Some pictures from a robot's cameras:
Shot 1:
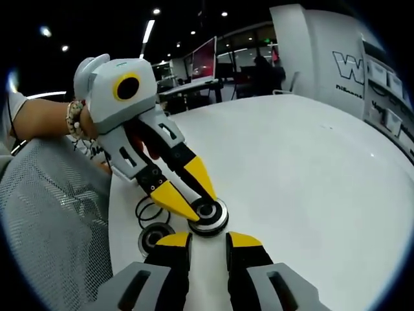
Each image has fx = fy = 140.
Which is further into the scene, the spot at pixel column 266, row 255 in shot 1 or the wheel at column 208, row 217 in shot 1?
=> The wheel at column 208, row 217 in shot 1
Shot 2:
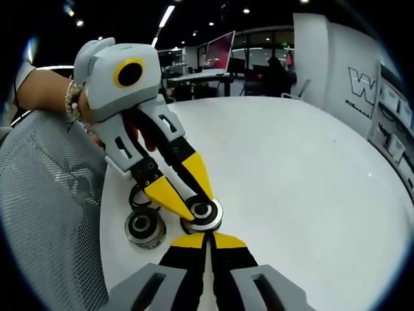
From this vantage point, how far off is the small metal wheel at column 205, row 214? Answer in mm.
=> 122 mm
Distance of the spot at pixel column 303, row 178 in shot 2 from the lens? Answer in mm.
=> 177 mm
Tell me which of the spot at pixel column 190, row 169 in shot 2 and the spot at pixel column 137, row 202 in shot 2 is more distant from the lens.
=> The spot at pixel column 137, row 202 in shot 2
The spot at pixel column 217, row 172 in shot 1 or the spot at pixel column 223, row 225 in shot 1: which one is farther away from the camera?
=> The spot at pixel column 217, row 172 in shot 1
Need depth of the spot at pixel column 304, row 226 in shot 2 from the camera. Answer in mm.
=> 120 mm
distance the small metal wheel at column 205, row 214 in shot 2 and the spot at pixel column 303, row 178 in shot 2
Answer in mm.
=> 161 mm
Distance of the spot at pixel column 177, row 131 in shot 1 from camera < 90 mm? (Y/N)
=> N
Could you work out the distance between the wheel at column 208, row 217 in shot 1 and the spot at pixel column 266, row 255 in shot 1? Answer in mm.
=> 67 mm
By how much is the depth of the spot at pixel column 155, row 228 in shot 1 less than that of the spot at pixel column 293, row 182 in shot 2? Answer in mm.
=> 52 mm
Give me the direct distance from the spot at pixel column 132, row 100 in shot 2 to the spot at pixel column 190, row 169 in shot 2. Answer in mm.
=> 84 mm
